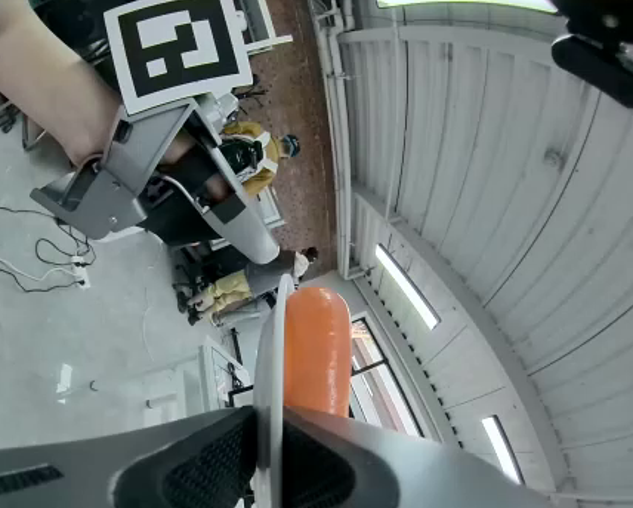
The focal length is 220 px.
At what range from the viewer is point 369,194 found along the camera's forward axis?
3285mm

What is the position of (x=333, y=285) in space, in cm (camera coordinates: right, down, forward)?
(37.4, 65.7, 483.5)

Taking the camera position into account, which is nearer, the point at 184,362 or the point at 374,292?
the point at 184,362

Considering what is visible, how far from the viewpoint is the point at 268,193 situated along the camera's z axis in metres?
2.363

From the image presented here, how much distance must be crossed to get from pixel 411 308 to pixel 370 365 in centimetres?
129.3

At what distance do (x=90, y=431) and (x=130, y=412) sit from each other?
0.360m

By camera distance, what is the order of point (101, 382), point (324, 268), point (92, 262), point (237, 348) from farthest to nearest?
point (324, 268)
point (237, 348)
point (92, 262)
point (101, 382)

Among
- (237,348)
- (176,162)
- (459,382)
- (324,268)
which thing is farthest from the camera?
(324,268)

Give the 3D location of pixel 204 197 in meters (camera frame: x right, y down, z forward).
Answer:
(-0.076, -0.042, 0.144)

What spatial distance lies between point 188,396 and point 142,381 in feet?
2.546

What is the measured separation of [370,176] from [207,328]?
318.4 cm

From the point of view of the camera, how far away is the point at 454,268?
2.252 meters

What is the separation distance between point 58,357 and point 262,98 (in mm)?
3020

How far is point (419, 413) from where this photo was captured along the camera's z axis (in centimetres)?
294.6

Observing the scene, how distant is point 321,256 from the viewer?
14.830 feet

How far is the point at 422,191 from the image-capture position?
239.2 cm

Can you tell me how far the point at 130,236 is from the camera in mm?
1748

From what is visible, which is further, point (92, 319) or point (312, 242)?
point (312, 242)

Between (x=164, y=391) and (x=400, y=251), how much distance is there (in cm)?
319.5

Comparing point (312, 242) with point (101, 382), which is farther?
point (312, 242)

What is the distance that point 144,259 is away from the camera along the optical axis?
1.859 m

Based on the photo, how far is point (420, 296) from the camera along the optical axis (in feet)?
7.683

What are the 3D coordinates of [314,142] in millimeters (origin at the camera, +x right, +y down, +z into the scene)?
(12, -1508, 3017)
